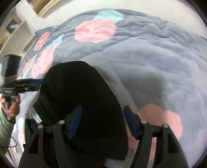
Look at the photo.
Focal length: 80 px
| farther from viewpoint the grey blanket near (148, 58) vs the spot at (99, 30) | spot at (99, 30) |
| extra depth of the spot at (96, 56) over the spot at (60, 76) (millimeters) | 81 |
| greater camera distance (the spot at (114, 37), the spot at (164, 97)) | spot at (114, 37) |
